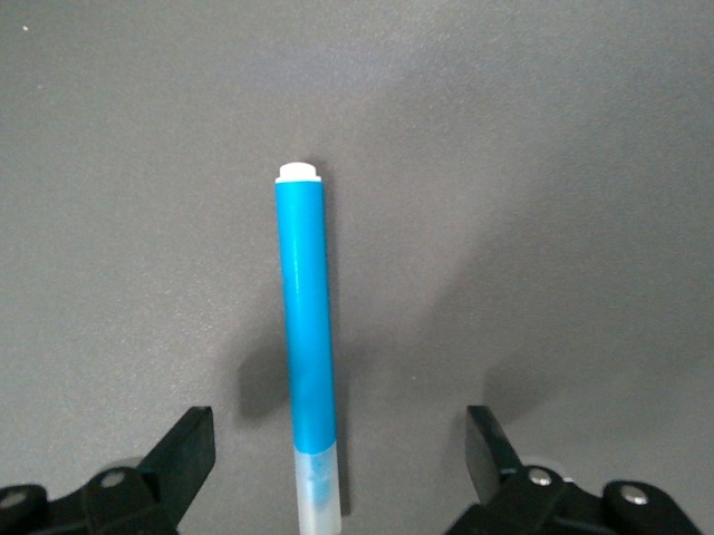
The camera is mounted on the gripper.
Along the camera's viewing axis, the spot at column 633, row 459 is 15.9 centimetres out.
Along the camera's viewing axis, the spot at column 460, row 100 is 14.7 centimetres out.
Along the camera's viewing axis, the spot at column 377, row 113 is 14.9 centimetres out.
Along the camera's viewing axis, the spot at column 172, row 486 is 12.0 centimetres out.
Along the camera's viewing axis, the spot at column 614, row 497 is 9.5 centimetres out.
